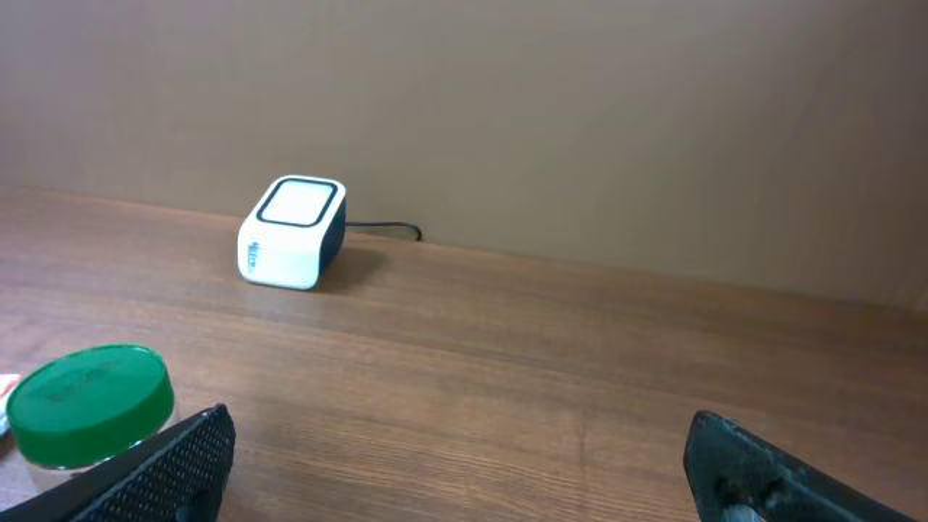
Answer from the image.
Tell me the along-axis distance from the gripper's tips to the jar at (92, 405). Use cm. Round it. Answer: 10
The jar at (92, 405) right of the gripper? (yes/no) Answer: no
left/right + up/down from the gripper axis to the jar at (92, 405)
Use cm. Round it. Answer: 18 left, then 8 down
